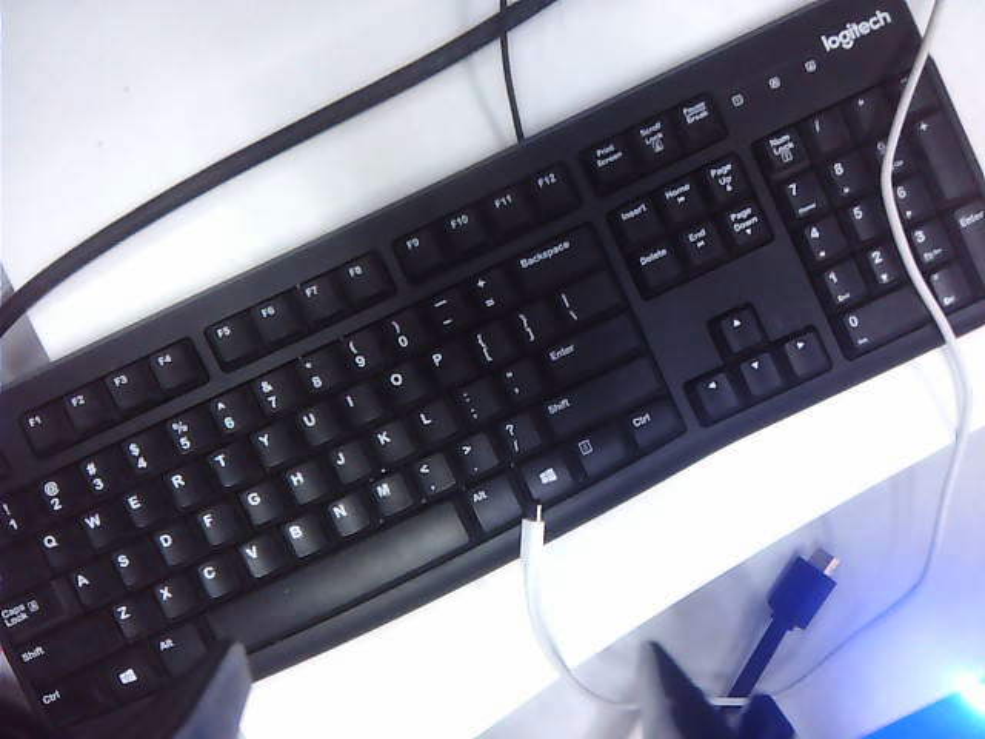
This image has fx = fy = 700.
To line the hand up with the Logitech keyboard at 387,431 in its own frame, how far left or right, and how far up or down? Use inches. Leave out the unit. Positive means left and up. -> [1.6, -3.1]
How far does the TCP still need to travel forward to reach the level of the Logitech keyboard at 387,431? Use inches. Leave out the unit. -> 6.7
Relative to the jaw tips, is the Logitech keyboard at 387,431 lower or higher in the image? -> higher
